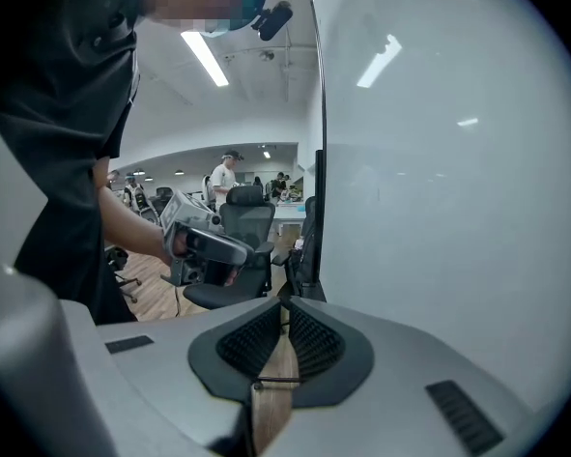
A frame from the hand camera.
(1) Which of the spot at pixel (167, 152) and the spot at pixel (189, 301) is at the front, depth-wise?
1: the spot at pixel (167, 152) 2: the spot at pixel (189, 301)
Solution: 2
(2) Can you tell if the spot at pixel (202, 149) is closer to the camera than the spot at pixel (321, 185)?
1: Yes 2: No
Solution: 2
(3) Compute the depth of the spot at pixel (259, 249) in camera coordinates.
1: 1.65 meters 2: 0.36 meters 3: 0.77 meters 4: 3.54 meters
Solution: 3
